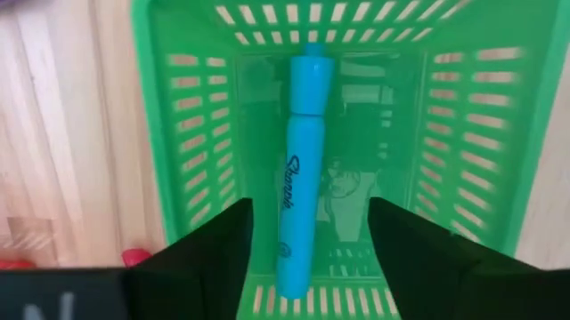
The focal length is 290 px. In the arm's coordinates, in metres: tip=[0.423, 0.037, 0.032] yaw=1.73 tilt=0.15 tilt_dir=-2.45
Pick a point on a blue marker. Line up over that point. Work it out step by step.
Blue marker: pixel (312, 67)
Where the gripper would land: (313, 194)
Offset right in the image ≈ -0.001 m
Offset up in the image ≈ 0.055 m
Image right, in the arm's axes = (cos(yaw), sin(yaw)) = (cos(1.73), sin(1.73)) = (-0.159, 0.987)
Image up, in the arm's axes = (-sin(yaw), cos(yaw)) = (-0.987, -0.159)
Move = offset right × image right + offset up × image up = -0.001 × (-0.159, 0.987) + 0.055 × (-0.987, -0.159) = (-0.054, -0.010) m
Target = tip + move = (0.423, 0.037) + (-0.054, -0.010) = (0.369, 0.027) m
Length of the move = √((-0.054)² + (-0.010)²) = 0.055 m
Lined up already (within 0.02 m)? 0.055 ≥ 0.02, so no
